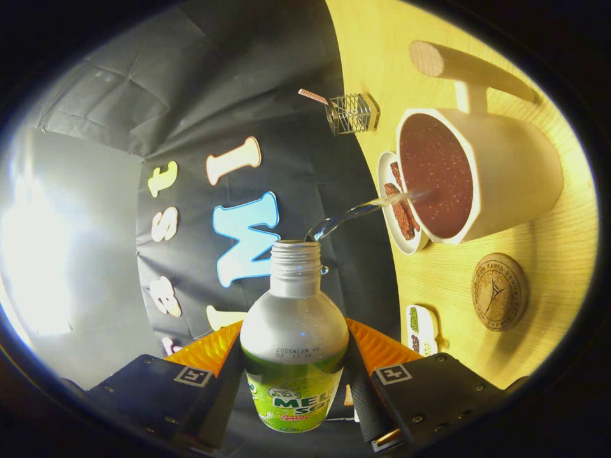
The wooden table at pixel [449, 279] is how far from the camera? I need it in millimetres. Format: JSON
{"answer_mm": 212}
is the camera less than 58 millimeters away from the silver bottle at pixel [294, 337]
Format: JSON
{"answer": false}
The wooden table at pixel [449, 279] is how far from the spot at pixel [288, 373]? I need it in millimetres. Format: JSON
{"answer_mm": 231}
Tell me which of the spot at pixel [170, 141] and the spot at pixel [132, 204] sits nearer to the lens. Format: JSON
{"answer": "spot at pixel [170, 141]"}
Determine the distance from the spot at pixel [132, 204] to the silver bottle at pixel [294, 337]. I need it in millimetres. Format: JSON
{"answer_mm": 1552}
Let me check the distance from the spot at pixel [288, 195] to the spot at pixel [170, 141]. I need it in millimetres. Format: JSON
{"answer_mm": 858}
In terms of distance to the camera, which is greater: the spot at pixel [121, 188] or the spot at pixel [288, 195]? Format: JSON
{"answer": "spot at pixel [121, 188]"}
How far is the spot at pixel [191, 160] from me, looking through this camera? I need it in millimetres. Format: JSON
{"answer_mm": 888}
